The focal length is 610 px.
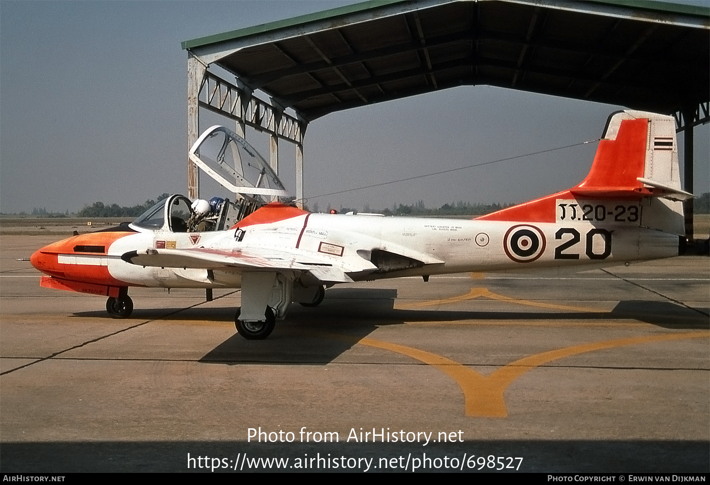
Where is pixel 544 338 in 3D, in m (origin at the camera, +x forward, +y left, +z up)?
(9.34, -2.91, -1.47)

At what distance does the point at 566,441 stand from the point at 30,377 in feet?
19.6

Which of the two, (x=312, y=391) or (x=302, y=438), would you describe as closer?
(x=302, y=438)

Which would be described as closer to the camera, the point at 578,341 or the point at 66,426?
the point at 66,426

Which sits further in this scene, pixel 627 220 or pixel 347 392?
pixel 627 220

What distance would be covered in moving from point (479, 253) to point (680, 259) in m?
17.4

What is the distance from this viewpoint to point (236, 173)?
10.9 meters

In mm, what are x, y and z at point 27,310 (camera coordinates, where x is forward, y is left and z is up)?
(12211, 6583, -1374)

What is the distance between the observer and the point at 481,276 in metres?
18.7

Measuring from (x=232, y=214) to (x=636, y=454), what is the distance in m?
7.83

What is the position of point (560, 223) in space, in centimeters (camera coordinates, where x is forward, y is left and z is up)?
(1028, -347, 32)

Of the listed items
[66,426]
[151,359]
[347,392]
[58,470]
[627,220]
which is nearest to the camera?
[58,470]

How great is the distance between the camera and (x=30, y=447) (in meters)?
5.05

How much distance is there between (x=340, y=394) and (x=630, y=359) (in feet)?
13.1

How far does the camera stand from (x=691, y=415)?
579 cm

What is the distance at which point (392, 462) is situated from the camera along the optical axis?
4777 millimetres

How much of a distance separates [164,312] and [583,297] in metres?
9.16

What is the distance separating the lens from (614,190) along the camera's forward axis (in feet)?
32.7

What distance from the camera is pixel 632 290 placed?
1485 centimetres

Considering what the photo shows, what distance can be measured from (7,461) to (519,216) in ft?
26.9

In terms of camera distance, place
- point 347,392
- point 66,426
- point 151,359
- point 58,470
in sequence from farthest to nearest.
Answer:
point 151,359 → point 347,392 → point 66,426 → point 58,470

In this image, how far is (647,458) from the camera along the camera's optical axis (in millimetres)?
4766

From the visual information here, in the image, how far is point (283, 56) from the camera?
62.7ft
